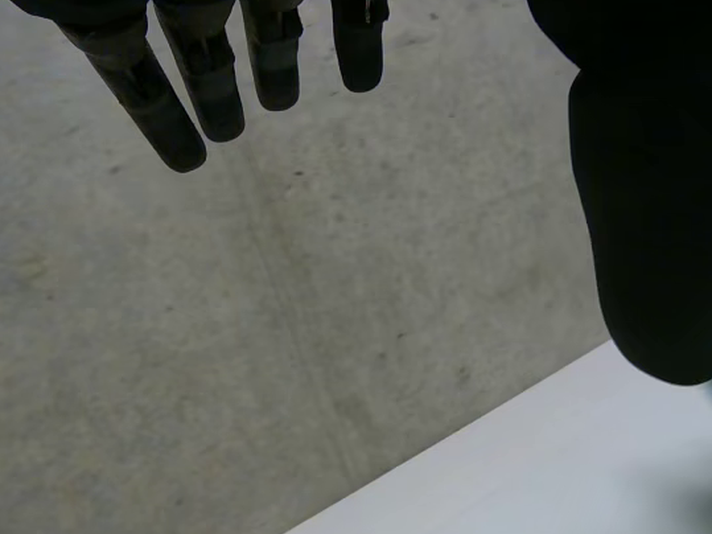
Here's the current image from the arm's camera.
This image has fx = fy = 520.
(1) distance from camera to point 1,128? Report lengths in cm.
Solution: 54.8
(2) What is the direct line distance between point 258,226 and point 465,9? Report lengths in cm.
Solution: 45.4
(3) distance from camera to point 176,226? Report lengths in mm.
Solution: 613
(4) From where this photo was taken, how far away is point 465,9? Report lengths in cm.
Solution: 77.7
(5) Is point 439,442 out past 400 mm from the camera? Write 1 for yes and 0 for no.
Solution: 1
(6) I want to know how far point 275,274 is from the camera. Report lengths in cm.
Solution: 65.8
